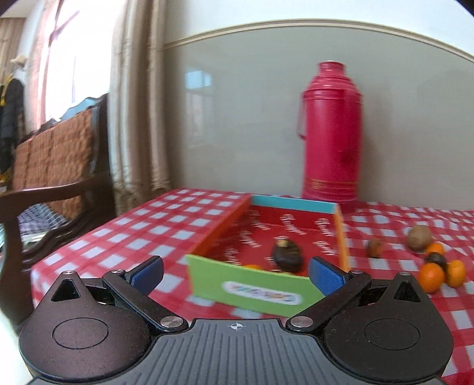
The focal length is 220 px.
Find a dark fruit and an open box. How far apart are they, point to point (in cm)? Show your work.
Dark fruit: pixel (286, 255), depth ≈ 28.1 cm
Open box: pixel (293, 204), depth ≈ 40.7 cm
Offset in the image plane ≈ 7.9 cm
Depth offset = 40.7 − 28.1 = 12.6 cm
Total distance = √(offset in the image plane² + depth offset²) = √(7.9² + 12.6²) = 14.9 cm
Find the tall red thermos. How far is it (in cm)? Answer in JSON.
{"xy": [331, 133], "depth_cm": 42.3}
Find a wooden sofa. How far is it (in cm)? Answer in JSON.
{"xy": [56, 165], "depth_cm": 80.0}
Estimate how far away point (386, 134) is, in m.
0.50
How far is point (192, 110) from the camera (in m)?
0.69
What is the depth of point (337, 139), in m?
0.42
